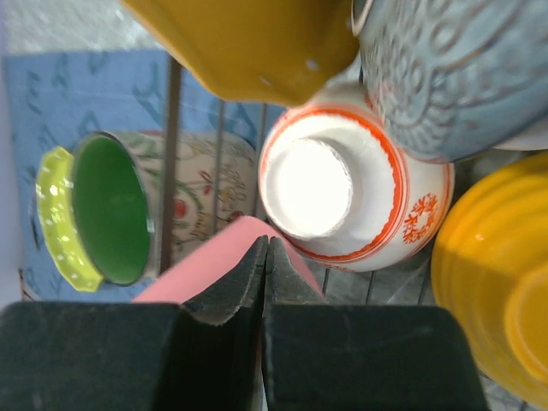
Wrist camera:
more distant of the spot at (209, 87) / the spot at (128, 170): spot at (128, 170)
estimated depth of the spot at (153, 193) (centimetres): 18.7
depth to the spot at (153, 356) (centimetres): 3.1
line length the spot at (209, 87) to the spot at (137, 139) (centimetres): 10.9
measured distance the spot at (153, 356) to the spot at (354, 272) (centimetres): 22.3
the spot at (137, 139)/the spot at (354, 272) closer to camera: spot at (137, 139)
